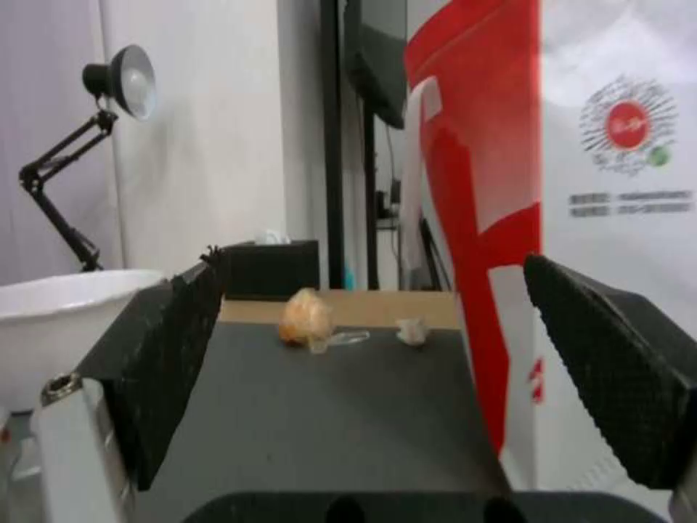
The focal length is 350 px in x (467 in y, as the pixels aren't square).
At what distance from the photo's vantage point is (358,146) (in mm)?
1382

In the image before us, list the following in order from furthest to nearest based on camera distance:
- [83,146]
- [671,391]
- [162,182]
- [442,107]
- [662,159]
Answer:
[162,182] → [83,146] → [442,107] → [662,159] → [671,391]

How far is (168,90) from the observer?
96.4 centimetres

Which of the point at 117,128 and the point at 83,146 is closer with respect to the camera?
the point at 83,146

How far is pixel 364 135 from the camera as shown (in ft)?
4.613

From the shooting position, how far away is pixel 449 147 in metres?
0.286

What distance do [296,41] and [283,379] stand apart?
2.506 feet

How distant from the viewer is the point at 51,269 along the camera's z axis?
1102 mm

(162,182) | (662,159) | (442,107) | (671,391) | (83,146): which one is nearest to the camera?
(671,391)

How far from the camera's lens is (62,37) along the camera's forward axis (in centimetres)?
100.0

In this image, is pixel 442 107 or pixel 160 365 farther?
pixel 442 107

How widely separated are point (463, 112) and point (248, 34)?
0.785m

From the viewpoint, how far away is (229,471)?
0.292 meters

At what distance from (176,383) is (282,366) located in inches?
15.84

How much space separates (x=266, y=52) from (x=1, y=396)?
72.6 centimetres

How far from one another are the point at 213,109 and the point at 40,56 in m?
0.571

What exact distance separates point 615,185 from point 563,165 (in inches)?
1.12

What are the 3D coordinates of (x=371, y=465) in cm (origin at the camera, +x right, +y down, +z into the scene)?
(1.7, 13.0, 29.2)

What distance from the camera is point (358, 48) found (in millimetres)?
779

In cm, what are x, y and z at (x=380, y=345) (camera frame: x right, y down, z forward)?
(4.4, 9.7, 52.3)

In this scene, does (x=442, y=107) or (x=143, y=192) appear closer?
(x=442, y=107)

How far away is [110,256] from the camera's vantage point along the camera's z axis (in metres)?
1.028

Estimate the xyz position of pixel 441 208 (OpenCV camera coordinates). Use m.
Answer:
(0.080, -0.033, 0.311)
